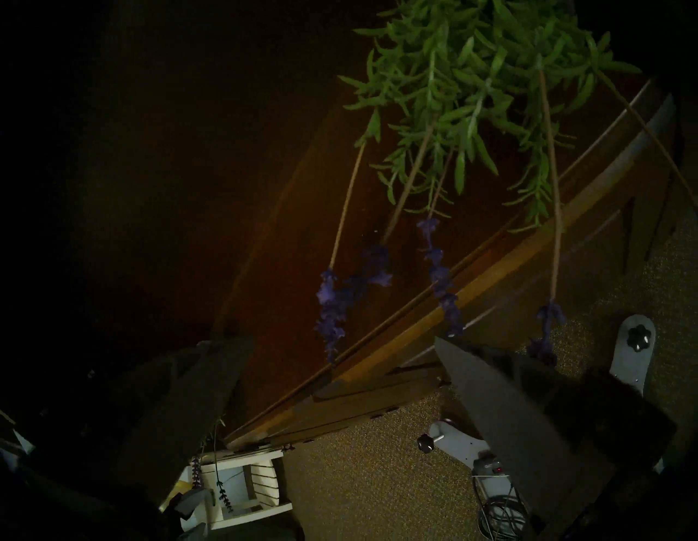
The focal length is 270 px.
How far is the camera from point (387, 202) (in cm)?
23.7

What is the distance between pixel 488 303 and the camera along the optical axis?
206mm

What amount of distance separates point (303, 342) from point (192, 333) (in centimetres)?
51.1

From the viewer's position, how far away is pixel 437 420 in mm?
866

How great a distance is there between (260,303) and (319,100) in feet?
1.04

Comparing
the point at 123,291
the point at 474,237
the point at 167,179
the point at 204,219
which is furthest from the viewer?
the point at 123,291

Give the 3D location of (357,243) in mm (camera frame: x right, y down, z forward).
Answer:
(13, -25, 263)

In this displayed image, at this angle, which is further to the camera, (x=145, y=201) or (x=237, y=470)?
(x=237, y=470)

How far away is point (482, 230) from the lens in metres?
0.17

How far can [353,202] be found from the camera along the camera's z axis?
0.28 meters

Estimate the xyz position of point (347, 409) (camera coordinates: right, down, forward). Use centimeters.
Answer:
(0.6, 26.6, 48.5)

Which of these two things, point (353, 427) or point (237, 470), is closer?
point (353, 427)

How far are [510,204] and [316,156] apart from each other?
26.6 cm

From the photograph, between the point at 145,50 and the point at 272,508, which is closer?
the point at 145,50

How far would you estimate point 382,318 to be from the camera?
22.6cm

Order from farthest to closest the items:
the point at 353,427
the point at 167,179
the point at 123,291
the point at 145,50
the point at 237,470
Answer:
the point at 237,470
the point at 353,427
the point at 123,291
the point at 167,179
the point at 145,50

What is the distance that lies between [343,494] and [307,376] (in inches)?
57.39

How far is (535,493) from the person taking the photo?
0.160 ft

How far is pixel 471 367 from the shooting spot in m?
0.08

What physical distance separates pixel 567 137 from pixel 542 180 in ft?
0.10

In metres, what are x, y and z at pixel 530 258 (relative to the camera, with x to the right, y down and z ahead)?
(0.118, -0.006, 0.157)

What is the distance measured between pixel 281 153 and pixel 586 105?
1.142 feet

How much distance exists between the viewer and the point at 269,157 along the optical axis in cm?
37.1
